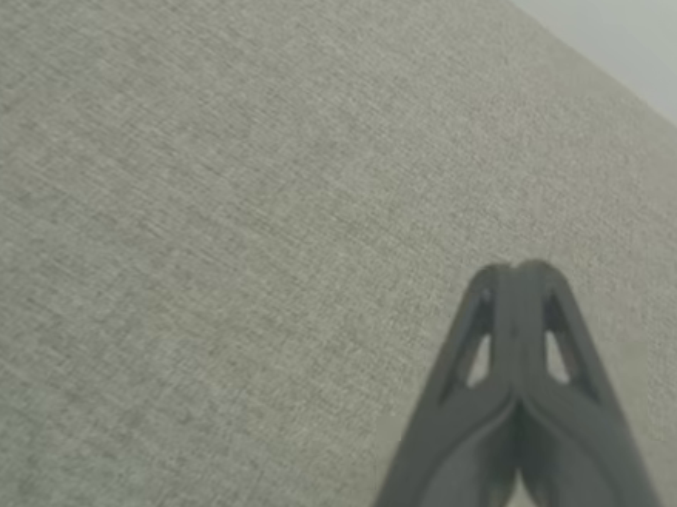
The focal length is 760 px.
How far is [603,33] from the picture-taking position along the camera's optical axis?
0.620m

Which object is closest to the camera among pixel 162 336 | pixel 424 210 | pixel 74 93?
pixel 162 336

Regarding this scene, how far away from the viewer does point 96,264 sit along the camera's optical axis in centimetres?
21.0

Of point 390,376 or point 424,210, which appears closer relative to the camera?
point 390,376

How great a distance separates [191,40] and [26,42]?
0.051 metres

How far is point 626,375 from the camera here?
0.259m

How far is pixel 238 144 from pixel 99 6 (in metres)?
0.064

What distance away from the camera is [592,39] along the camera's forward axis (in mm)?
626

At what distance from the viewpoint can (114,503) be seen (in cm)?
18.1

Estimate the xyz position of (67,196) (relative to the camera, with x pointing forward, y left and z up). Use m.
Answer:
(0.218, 0.067, 0.015)

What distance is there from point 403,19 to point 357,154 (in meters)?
0.109

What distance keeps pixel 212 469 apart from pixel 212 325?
38 millimetres

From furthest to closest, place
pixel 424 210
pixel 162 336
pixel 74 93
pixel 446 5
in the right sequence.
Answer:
pixel 446 5, pixel 424 210, pixel 74 93, pixel 162 336

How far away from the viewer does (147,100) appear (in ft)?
0.814

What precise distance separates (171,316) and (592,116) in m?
0.256

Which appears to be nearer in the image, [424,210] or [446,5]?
[424,210]

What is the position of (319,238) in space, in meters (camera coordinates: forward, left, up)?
(0.242, 0.005, 0.005)

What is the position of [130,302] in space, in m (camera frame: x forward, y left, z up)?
(0.207, 0.049, -0.012)

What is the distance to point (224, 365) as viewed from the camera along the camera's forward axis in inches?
8.13

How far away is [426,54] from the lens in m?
0.337

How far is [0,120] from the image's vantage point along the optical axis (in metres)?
0.224

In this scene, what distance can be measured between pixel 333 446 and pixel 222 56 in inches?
5.58
